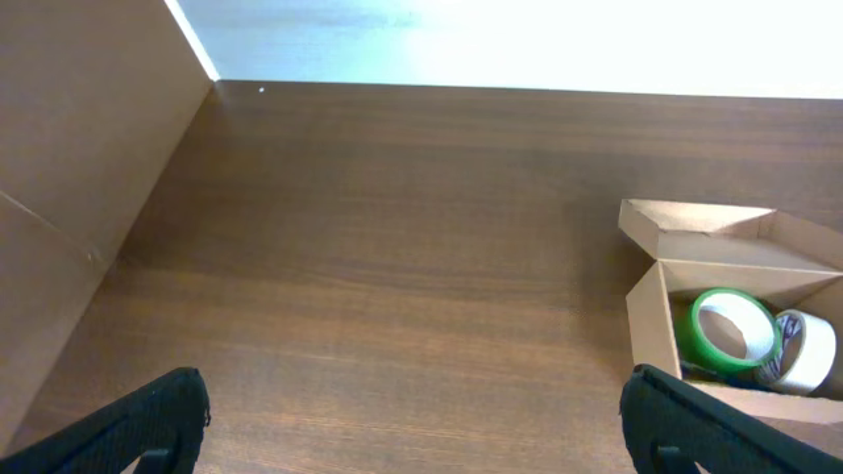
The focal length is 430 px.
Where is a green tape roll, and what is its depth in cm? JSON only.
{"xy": [727, 302], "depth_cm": 50.7}
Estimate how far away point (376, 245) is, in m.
0.620
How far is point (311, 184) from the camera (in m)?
0.687
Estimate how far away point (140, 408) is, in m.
0.074
